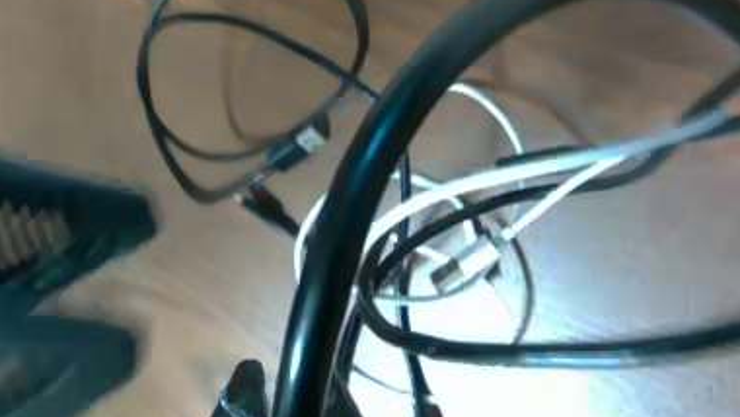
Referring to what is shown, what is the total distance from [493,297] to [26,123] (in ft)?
1.261

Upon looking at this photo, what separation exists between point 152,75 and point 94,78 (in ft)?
0.197

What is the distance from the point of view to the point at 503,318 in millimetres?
314

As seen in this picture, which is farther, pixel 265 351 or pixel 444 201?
pixel 265 351

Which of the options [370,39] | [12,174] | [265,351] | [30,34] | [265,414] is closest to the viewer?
[265,414]

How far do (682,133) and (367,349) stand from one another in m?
0.181

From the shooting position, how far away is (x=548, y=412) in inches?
12.17

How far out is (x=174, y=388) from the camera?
42.2cm

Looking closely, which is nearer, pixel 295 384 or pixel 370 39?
pixel 295 384

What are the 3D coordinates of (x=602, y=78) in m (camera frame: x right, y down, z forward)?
(0.097, -0.055, 0.285)

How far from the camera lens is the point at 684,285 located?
28.0 cm

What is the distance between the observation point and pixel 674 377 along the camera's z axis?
284 millimetres

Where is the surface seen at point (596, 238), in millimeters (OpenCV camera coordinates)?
(96, 13, 293)

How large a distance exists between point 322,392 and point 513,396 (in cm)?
25.3

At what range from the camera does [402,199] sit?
326 millimetres

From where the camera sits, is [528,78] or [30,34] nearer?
[528,78]

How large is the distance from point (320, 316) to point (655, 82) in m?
0.238

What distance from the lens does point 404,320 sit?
0.333 metres

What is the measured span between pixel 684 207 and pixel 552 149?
0.184 feet

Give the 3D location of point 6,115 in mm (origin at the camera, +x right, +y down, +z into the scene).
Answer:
(-300, -76, 481)

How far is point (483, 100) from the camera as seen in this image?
306 millimetres

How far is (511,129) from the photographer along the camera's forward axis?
303 millimetres

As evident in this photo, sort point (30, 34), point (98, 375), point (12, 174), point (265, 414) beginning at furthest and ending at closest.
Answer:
point (30, 34) → point (12, 174) → point (98, 375) → point (265, 414)
